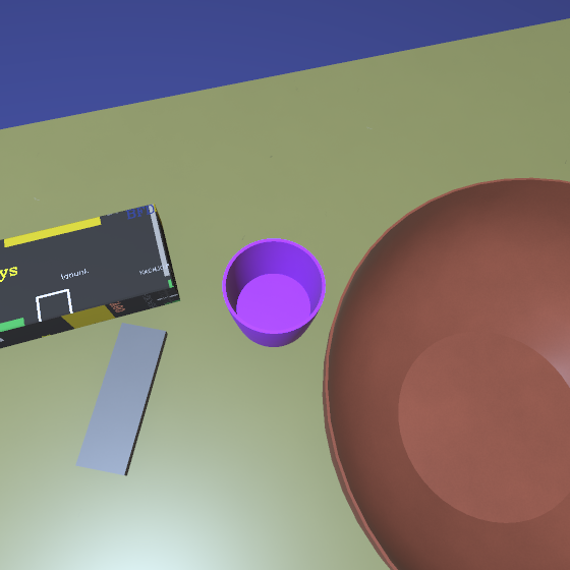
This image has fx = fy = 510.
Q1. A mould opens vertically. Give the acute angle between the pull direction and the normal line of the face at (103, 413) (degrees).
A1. 0

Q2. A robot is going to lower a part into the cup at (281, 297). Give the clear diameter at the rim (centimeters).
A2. 5.0

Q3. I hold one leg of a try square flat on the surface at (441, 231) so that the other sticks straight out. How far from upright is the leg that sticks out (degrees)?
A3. 76

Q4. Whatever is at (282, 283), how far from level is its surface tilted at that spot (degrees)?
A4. 0

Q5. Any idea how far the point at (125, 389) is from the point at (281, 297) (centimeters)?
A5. 10.0

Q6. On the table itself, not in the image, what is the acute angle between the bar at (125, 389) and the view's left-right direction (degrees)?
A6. 79

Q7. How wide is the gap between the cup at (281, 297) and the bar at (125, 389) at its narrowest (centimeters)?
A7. 3.9

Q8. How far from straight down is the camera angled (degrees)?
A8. 23

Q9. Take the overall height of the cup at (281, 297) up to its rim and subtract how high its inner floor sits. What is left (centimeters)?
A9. 3.5

